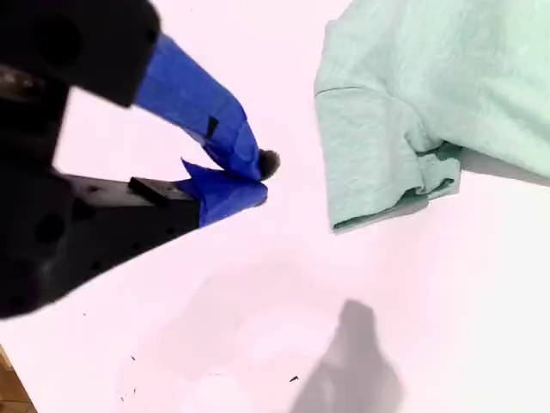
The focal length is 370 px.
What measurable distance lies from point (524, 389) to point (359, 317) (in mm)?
62

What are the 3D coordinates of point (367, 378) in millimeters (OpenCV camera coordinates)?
(30, 81, 155)

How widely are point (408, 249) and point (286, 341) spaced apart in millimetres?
78

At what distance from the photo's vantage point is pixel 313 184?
0.205 m

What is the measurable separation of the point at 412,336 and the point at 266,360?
0.250ft

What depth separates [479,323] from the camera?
0.137 m

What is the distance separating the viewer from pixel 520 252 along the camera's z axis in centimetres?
13.6

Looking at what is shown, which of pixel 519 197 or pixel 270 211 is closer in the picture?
pixel 519 197

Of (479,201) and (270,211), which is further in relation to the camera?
(270,211)

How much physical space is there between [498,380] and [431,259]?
0.160 feet

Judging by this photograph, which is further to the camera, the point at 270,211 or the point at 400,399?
the point at 270,211

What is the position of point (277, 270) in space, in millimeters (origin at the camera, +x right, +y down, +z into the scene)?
(-9, 43, 199)

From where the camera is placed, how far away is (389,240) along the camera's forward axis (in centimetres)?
16.6

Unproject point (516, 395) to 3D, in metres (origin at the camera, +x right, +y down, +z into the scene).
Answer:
(0.072, 0.070, 0.123)

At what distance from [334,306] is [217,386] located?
0.277 feet

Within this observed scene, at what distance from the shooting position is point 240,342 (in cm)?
19.9

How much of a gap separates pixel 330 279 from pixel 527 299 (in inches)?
3.10

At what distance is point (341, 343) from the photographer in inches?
6.50

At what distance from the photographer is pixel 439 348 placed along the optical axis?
0.142m

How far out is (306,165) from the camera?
21.3cm

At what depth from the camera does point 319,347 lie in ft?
0.561
